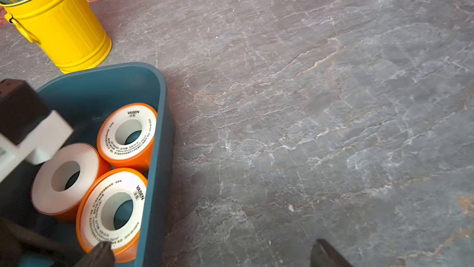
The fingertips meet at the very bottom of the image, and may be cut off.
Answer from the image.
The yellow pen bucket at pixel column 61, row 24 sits 34.1 cm from the gripper's fingertips.
